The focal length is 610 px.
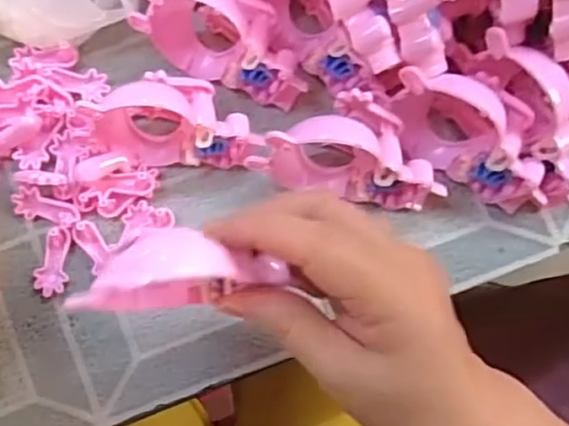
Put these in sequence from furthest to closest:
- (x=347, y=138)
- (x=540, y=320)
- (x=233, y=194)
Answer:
(x=540, y=320) > (x=233, y=194) > (x=347, y=138)

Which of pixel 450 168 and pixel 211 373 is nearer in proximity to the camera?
pixel 211 373

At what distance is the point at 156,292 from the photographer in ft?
0.878

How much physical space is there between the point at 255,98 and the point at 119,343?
0.537 ft

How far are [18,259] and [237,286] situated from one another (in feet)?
0.503

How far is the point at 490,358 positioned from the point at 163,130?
48.8 cm

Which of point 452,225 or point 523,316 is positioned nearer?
point 452,225

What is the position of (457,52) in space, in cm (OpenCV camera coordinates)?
(8.9, -8.4, 35.8)

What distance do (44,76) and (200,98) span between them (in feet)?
0.311

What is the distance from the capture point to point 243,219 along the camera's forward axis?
0.238m

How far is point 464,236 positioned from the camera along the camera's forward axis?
37.1 centimetres

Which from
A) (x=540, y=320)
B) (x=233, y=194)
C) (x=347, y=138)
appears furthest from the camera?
(x=540, y=320)

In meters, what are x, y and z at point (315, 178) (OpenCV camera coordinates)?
(0.016, -0.019, 0.363)

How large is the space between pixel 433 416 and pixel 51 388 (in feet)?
0.676

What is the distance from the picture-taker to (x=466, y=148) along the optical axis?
364 millimetres

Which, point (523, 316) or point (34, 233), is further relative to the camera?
point (523, 316)

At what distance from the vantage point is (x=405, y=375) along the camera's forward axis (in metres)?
0.241

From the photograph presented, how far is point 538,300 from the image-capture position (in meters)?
0.658

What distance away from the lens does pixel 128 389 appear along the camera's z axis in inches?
12.88

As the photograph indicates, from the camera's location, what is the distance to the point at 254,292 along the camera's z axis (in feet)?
0.849

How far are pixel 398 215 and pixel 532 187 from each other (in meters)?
0.067

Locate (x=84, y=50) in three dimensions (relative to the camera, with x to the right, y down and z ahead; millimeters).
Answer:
(-123, -100, 368)

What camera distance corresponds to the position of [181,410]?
52.2 cm
